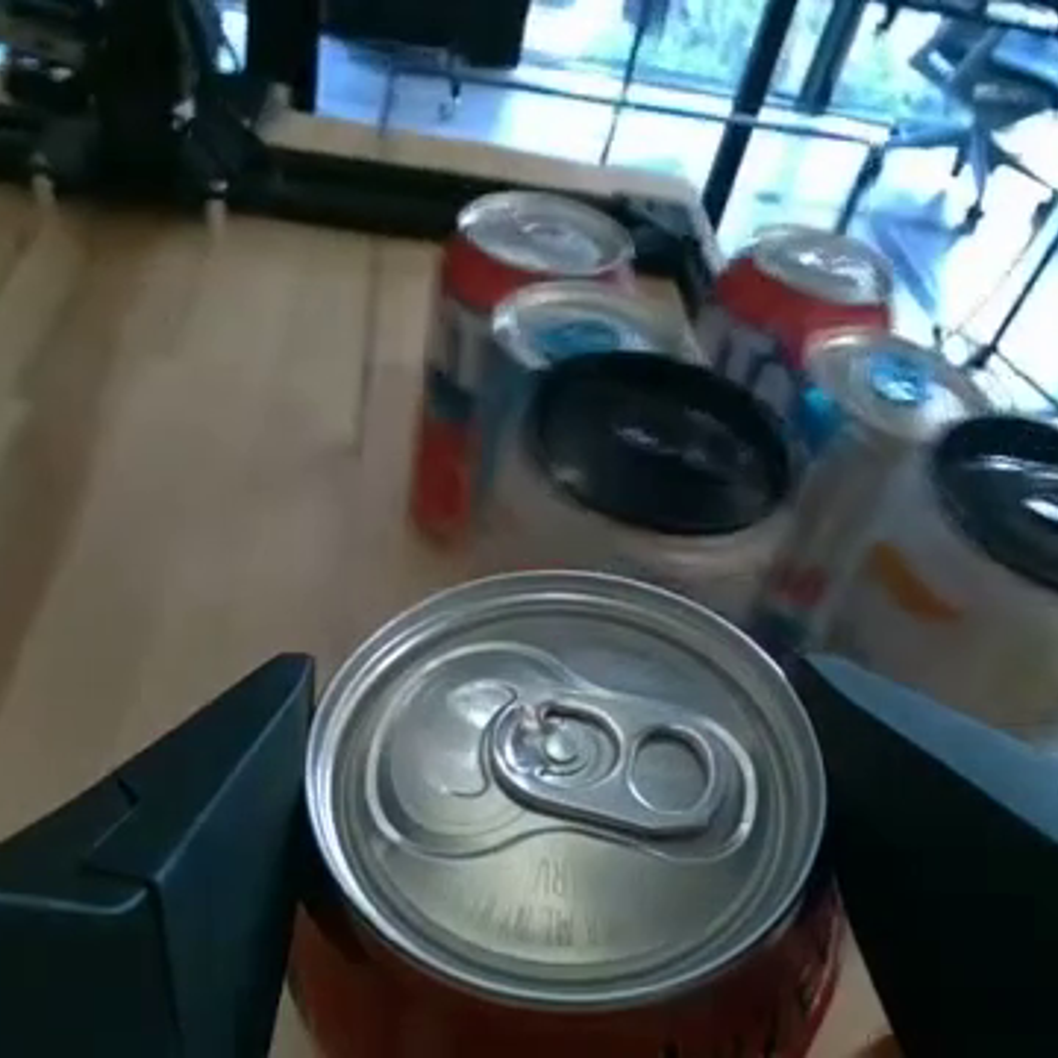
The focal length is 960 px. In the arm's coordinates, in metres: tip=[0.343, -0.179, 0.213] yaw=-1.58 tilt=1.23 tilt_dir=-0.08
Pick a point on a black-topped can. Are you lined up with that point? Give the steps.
Black-topped can: at (1035, 562)
Where the gripper would land if lowered straight down: (583, 699)
Gap right in the image ≈ 0.093 m
Gap up in the image ≈ 0.059 m
Image right, in the arm's axes = (cos(yaw), sin(yaw)) = (cos(-1.58), sin(-1.58)) = (-0.009, -1.000)
Image up, in the arm's axes = (-sin(yaw), cos(yaw)) = (1.000, -0.009)
Move = gap right · image right + gap up · image up = 0.093 · (-0.009, -1.000) + 0.059 · (1.000, -0.009) = (0.058, -0.094) m
Goal = tip + move = (0.343, -0.179) + (0.058, -0.094) = (0.401, -0.273) m
Distance to move = √(0.058² + (-0.094)²) = 0.110 m
Lined up (within 0.02 m)? 0.110 ≥ 0.02, so no
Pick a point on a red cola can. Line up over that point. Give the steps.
Red cola can: at (571, 906)
Where the gripper would land if lowered straight down: (583, 699)
Gap right in the image ≈ -0.005 m
Gap up in the image ≈ -0.030 m
Image right, in the arm's axes = (cos(yaw), sin(yaw)) = (cos(-1.58), sin(-1.58)) = (-0.009, -1.000)
Image up, in the arm's axes = (-sin(yaw), cos(yaw)) = (1.000, -0.009)
Move = gap right · image right + gap up · image up = -0.005 · (-0.009, -1.000) + (-0.030) · (1.000, -0.009) = (-0.030, 0.005) m
Goal = tip + move = (0.343, -0.179) + (-0.030, 0.005) = (0.313, -0.174) m
Distance to move = √((-0.030)² + 0.005²) = 0.030 m
Already lined up (within 0.02 m)? 0.030 ≥ 0.02, so no
